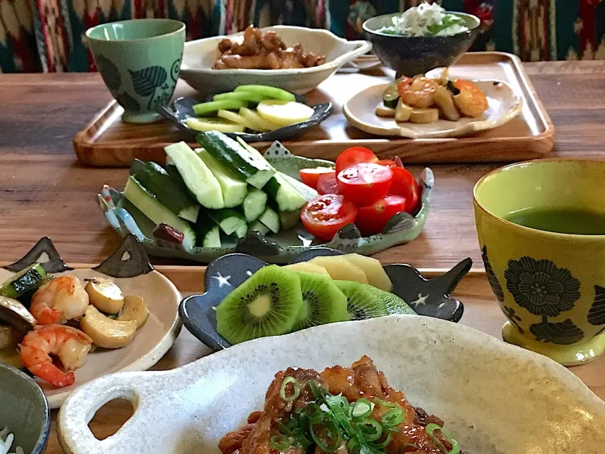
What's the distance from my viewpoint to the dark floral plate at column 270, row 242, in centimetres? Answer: Roughly 63.6 centimetres.
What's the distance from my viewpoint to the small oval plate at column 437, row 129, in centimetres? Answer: Roughly 77.0 centimetres.
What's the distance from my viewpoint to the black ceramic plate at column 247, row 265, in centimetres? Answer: Roughly 59.0 centimetres.
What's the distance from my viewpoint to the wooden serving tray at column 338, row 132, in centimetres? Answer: Roughly 80.1 centimetres.
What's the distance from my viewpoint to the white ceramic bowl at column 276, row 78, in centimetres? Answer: Roughly 84.7 centimetres.
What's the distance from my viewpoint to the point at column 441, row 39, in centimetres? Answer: Roughly 82.5 centimetres.
